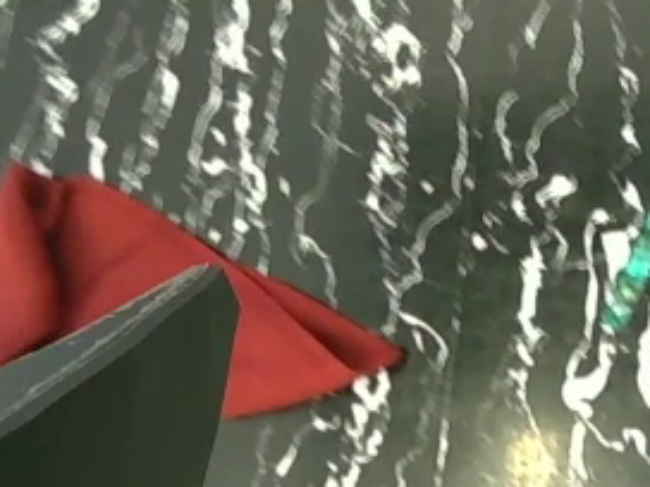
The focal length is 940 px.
Tell me how far it is between point [342, 301] and point [402, 237]. In mm, please. A rough figure will do. Say it as you would aloud.

fifty-three millimetres

Find the distance between point [230, 170] and the camera. In mm, please. A rough figure will do. Say it as you would aloud.

six hundred thirty-three millimetres

How much distance separates the camera from point [598, 165]? In mm, please. A rough figure will do. Say it as you would aloud.

four hundred ninety millimetres

How far does point [421, 306] lie from the point of view of this shot? In mm, please. A rough figure will do. Say it as you would aloud.

five hundred thirty-five millimetres

Please identify which of point [402, 237] and point [139, 287] is nearest the camera.

point [402, 237]

Estimate depth: point [268, 344]. In mm, please. A rough figure will do. Say it as you would aloud.

five hundred sixty-five millimetres

